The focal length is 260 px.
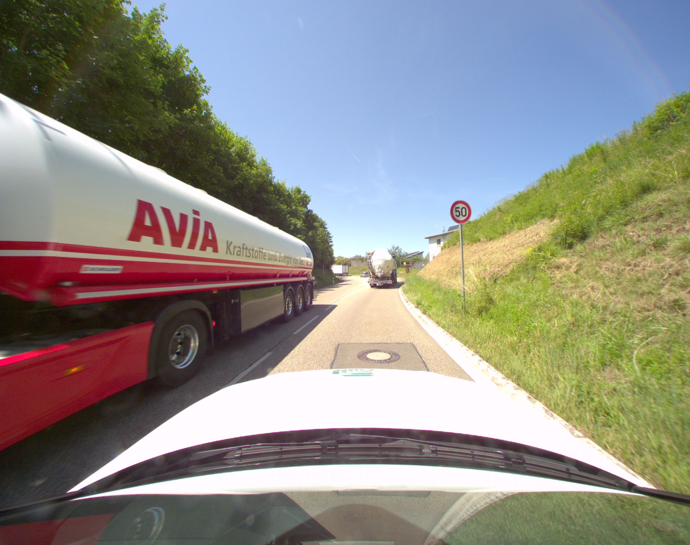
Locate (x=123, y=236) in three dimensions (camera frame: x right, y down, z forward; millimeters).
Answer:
(-2528, -383, 2880)

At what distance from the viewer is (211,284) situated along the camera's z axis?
4.45 metres

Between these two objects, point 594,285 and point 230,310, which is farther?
point 230,310

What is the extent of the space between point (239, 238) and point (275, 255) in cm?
201

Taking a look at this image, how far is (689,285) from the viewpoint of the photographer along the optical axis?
313 cm

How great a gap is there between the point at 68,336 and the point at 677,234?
829cm

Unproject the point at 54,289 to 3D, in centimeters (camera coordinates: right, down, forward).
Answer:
(-365, 22, 320)

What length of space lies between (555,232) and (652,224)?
2.08m

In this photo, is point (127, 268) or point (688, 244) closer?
point (127, 268)

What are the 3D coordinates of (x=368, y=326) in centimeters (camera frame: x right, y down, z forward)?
(52, 154, 723)

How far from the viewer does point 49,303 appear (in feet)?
10.3

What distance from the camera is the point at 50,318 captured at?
3489mm

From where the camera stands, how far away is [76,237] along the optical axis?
270 centimetres

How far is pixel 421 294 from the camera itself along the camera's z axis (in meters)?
13.6

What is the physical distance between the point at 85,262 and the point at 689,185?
975 cm

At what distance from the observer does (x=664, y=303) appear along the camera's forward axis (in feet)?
10.2

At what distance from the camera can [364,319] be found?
8430mm

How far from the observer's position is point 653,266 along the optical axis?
3.80m

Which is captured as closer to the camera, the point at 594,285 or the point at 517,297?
the point at 594,285

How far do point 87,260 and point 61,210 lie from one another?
22.3 inches

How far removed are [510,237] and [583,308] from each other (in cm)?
953

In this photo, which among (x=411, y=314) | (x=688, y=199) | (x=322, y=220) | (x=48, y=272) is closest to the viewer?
(x=48, y=272)

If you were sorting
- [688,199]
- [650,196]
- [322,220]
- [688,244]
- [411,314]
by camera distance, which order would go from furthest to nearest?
[322,220] > [411,314] > [650,196] > [688,199] > [688,244]
